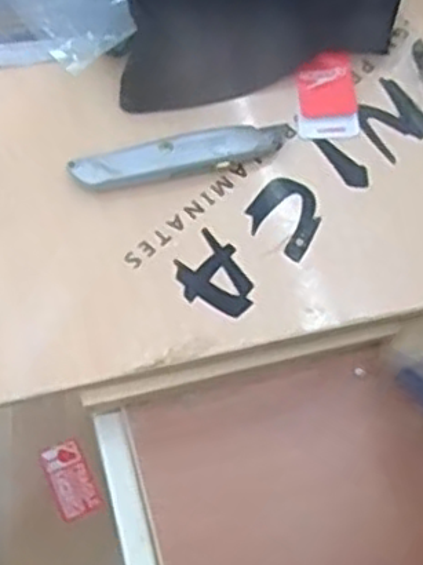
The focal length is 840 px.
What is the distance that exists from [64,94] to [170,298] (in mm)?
187

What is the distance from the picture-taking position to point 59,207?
0.597m

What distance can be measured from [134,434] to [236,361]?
8.6cm

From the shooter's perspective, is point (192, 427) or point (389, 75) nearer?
point (192, 427)

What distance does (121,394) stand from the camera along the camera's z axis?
560 millimetres

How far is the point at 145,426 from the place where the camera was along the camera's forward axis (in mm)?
577

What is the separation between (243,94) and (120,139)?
0.324 ft

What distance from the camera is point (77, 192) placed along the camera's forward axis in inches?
23.72

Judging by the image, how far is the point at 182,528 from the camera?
55.6 cm

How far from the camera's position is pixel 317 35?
0.649m

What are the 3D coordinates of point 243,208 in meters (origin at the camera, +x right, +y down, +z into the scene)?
(0.023, -0.053, 0.607)

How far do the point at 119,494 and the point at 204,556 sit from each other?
2.76 inches

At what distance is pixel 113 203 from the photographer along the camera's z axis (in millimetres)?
601

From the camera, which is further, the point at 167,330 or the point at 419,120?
the point at 419,120

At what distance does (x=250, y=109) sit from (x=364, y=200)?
4.31 inches

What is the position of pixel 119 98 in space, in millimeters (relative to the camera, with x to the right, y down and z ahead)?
(-71, -140, 634)

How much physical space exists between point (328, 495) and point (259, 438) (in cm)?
5.8

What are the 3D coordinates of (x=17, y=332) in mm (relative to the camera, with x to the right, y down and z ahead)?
(-131, 34, 557)

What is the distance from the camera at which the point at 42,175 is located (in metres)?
0.606

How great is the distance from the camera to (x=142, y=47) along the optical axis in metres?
0.626

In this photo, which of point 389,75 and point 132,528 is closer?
point 132,528
